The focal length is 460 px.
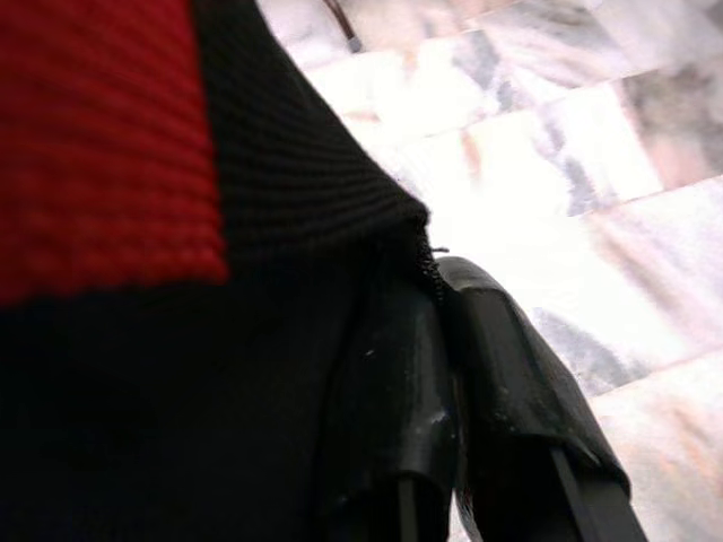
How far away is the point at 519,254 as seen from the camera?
855 millimetres

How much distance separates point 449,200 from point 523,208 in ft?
0.487

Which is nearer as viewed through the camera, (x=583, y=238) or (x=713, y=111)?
(x=583, y=238)

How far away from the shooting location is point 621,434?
2.427 feet

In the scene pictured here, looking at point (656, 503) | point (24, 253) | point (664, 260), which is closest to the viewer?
point (24, 253)

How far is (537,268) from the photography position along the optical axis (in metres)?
0.846

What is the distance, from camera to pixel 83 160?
57mm

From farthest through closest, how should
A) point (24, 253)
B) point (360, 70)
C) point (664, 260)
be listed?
point (360, 70) → point (664, 260) → point (24, 253)

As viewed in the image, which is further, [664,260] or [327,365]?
[664,260]

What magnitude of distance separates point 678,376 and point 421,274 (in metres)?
0.909

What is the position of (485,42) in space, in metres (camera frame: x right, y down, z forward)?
(0.297, -0.539, 1.092)

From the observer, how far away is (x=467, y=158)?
937 mm

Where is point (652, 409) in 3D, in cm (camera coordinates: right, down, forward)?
(48.6, 23.8, 76.0)

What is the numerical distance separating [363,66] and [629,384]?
2.733ft

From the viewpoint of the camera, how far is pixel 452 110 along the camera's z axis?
3.250 ft

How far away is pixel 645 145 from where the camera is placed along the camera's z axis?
98.4 cm

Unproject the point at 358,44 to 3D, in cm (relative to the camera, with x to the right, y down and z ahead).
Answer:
(-0.7, -51.4, 105.4)

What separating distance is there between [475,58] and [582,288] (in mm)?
593

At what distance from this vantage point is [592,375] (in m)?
0.774

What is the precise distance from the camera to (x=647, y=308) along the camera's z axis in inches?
32.72

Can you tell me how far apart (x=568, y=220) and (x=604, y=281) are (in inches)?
5.31

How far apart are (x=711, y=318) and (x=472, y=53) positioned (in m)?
0.746

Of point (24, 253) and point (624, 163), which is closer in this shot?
point (24, 253)
